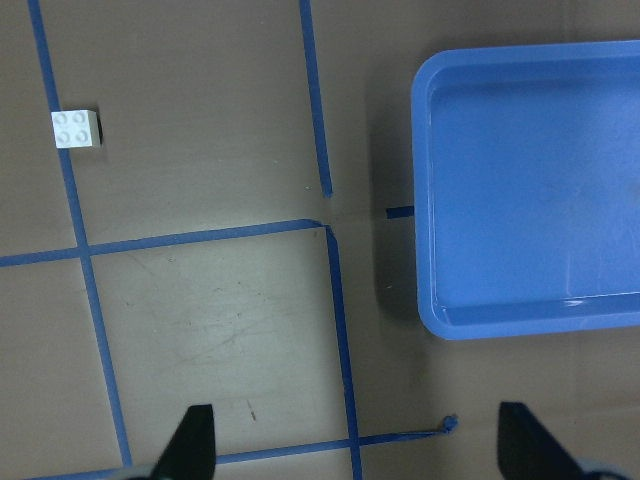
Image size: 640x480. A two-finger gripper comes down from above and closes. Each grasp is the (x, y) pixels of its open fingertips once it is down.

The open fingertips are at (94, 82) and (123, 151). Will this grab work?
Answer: No

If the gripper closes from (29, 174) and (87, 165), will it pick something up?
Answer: No

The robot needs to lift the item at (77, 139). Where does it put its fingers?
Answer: [[49, 132], [109, 128]]

